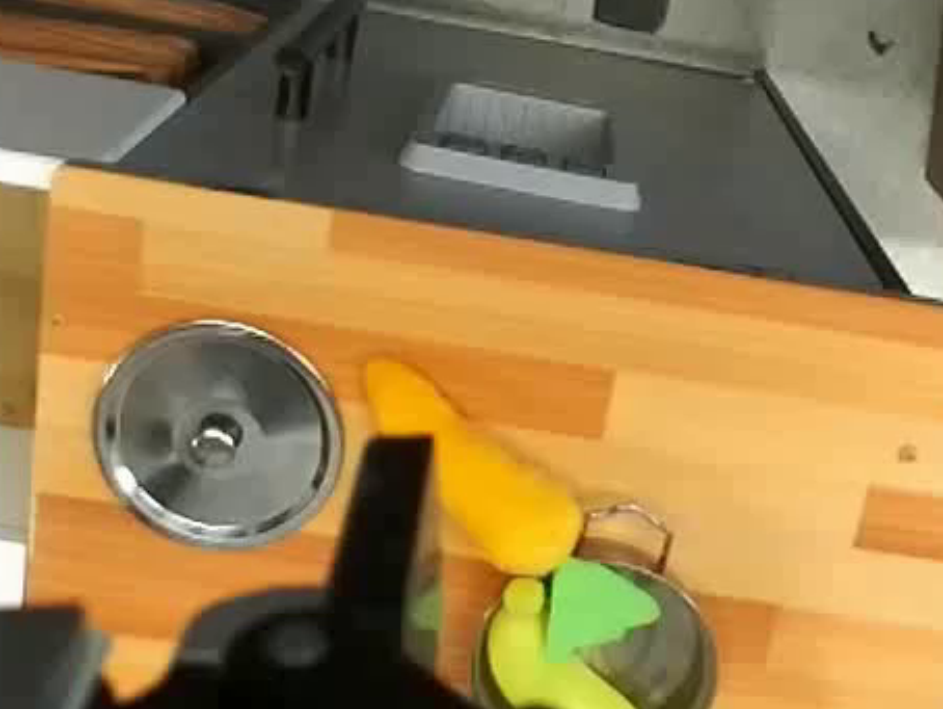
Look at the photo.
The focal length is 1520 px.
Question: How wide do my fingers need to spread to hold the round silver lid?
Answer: About 3.7 inches.

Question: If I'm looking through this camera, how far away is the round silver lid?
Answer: About 23.2 inches.

